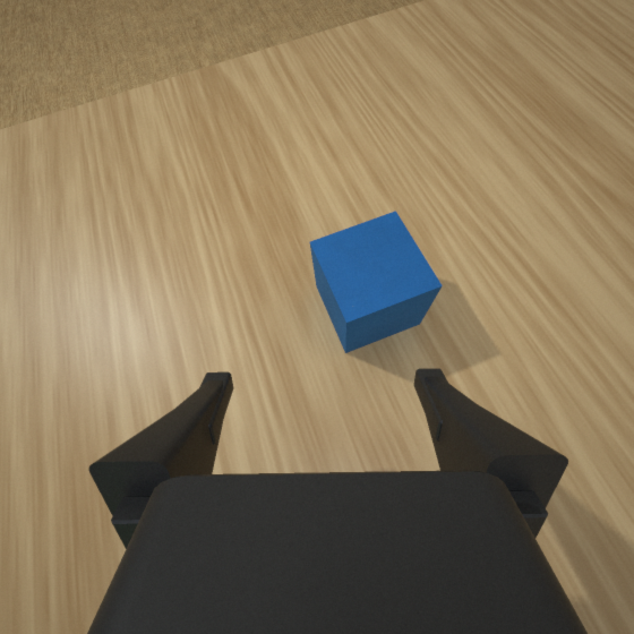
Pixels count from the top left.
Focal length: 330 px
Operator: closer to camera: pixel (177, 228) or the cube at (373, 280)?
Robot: the cube at (373, 280)
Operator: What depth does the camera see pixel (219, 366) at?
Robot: 20.0 centimeters
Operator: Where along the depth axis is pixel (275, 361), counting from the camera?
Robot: 19.8 centimeters
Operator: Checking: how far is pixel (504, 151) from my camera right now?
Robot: 25.1 centimeters
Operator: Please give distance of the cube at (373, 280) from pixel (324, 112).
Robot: 20.1 centimeters
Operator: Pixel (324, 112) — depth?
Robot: 28.2 centimeters
